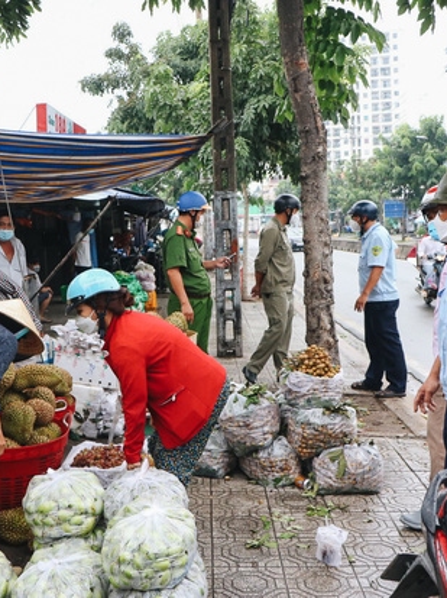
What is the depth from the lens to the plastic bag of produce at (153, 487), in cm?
297.9
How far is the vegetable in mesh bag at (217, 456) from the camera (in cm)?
472.3
